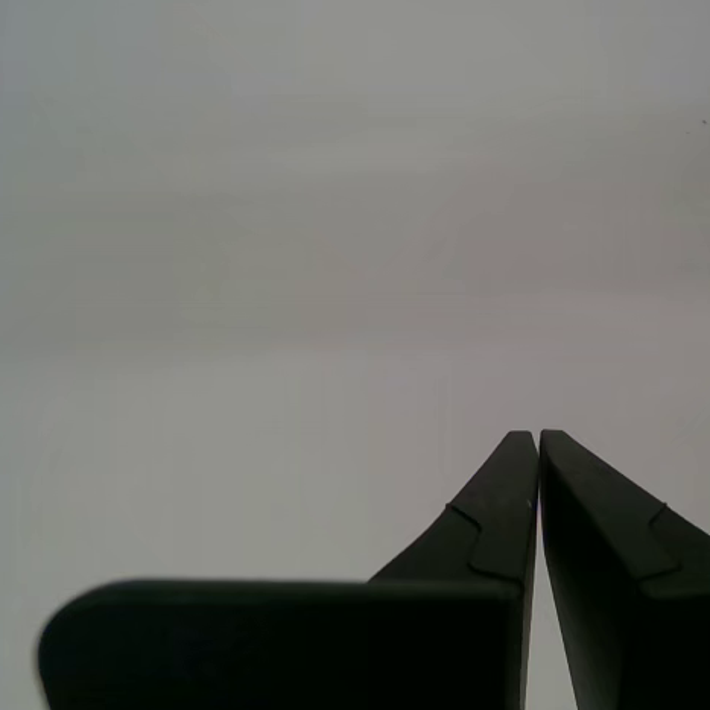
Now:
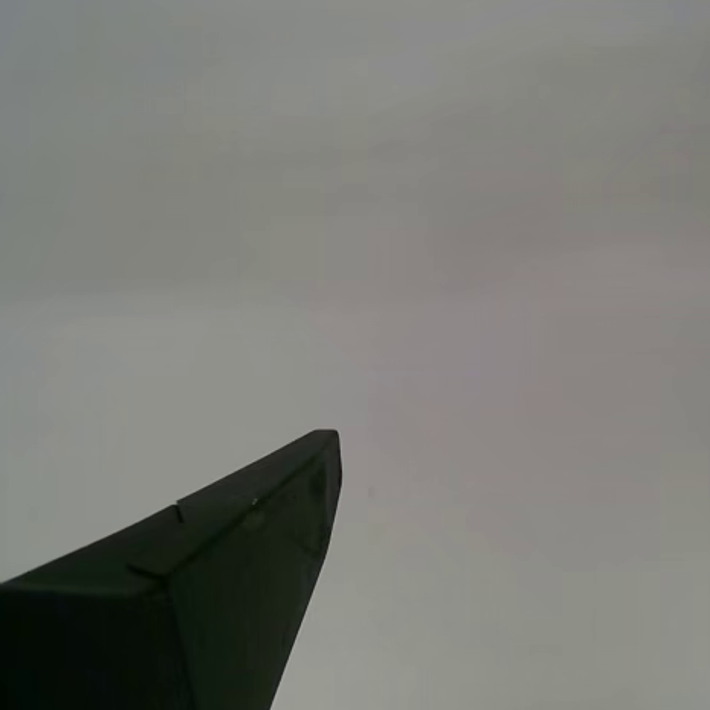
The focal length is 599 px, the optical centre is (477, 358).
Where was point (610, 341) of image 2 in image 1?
[597, 439]
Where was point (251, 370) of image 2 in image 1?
[252, 466]
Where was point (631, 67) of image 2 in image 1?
[612, 183]
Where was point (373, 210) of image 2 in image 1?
[372, 314]
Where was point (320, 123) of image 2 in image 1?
[324, 233]
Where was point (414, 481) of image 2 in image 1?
hidden
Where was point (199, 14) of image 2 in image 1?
[217, 135]
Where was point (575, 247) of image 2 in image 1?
[562, 349]
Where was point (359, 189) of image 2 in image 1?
[359, 294]
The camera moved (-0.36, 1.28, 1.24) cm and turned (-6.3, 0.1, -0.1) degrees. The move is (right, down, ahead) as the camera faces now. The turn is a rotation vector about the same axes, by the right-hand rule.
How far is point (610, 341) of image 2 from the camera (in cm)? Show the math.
In image 1: (597, 439)
Lens distortion: small
Without the rotation = (597, 439) rotated by (6.3, -0.1, 0.1) degrees = (595, 373)
Disparity in y = 373 - 341 = 32 px
Pixels from centre = 373 - 358 = 15 px
Depth = (focal length * move down - pixels from centre * move ahead) / disparity = (599 * 1.28 - 15 * 1.24) / 32 = (766.72 - 18.6) / 32 = 748.12 / 32 = 23.4 cm
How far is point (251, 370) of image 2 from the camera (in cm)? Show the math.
In image 1: (252, 466)
Lens distortion: small
Without the rotation = (252, 466) rotated by (6.3, -0.1, 0.1) degrees = (254, 399)
Disparity in y = 399 - 370 = 29 px
Pixels from centre = 399 - 358 = 41 px
Depth = (focal length * move down - pixels from centre * move ahead) / disparity = (599 * 1.28 - 41 * 1.24) / 29 = (766.72 - 50.84) / 29 = 715.88 / 29 = 24.7 cm
